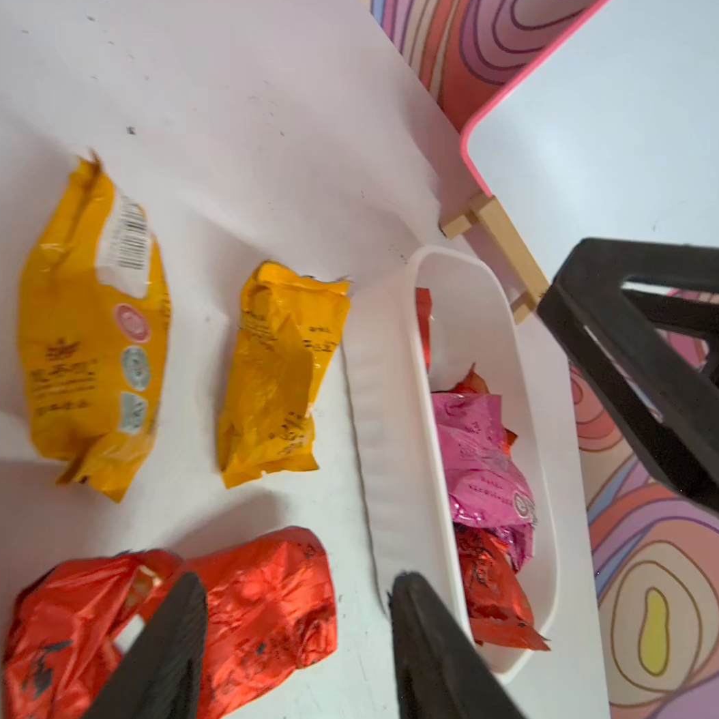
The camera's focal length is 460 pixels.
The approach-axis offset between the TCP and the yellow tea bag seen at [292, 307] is 5.4 in.
